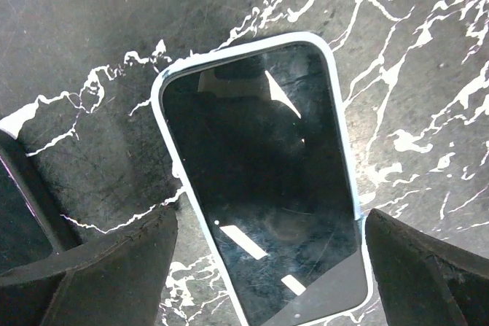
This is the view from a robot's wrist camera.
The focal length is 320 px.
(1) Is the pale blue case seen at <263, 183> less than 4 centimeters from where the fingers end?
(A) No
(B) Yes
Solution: B
